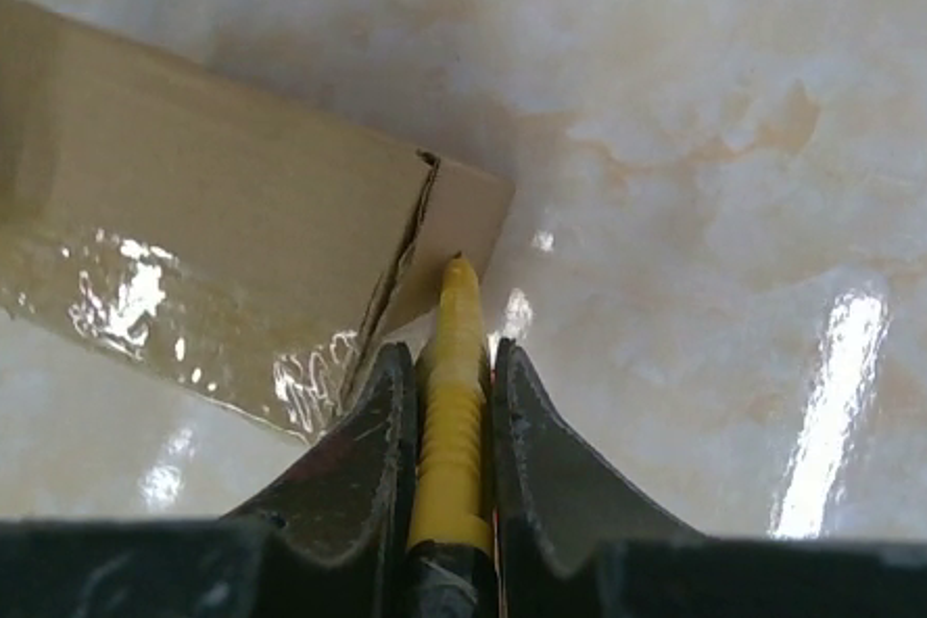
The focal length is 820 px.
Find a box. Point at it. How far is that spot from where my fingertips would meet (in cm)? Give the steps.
Where the fingertips would meet: at (465, 364), depth ≈ 14.9 cm
Box: at (228, 236), depth ≈ 15.6 cm
Ahead = object depth - fingertip depth = 15.6 - 14.9 = 0.7 cm
Right of the fingertips ≈ -4.5 cm
Down from the fingertips ≈ -2.3 cm
Straight-line distance = sqrt(ahead^2 + right^2 + down^2) = sqrt(0.7^2 + (-4.5)^2 + (-2.3)^2) = 5.1 cm
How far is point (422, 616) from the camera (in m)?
0.081
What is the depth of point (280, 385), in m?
0.157
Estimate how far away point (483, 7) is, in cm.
25.3
